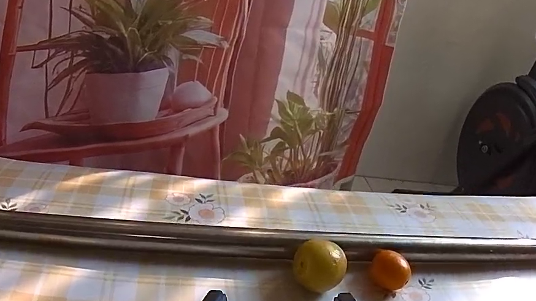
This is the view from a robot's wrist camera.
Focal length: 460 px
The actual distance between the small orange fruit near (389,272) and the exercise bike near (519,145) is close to 105.7 centimetres.
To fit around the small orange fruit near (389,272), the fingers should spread 3.9 centimetres.
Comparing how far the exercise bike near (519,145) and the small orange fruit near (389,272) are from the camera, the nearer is the small orange fruit.
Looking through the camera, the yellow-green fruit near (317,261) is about 39.0 centimetres away.
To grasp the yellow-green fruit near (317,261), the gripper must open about 4.7 centimetres.
